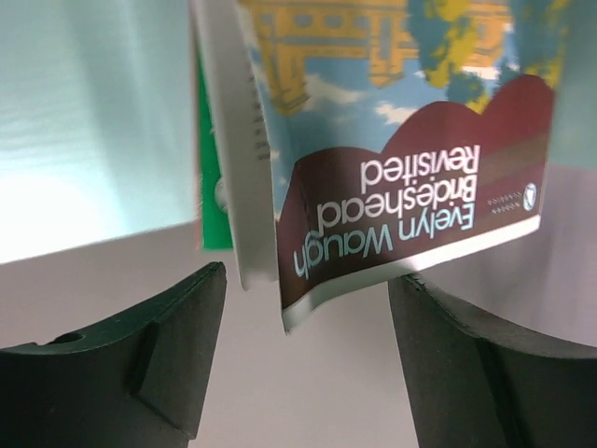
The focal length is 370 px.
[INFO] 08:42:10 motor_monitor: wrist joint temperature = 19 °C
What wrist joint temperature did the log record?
19 °C
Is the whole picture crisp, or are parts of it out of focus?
Parts are blurry
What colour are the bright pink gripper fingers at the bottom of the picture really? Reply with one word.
Black
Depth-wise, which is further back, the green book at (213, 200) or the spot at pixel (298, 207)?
The green book at (213, 200)
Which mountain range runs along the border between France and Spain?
The Pyrenees
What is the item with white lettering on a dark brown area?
A book
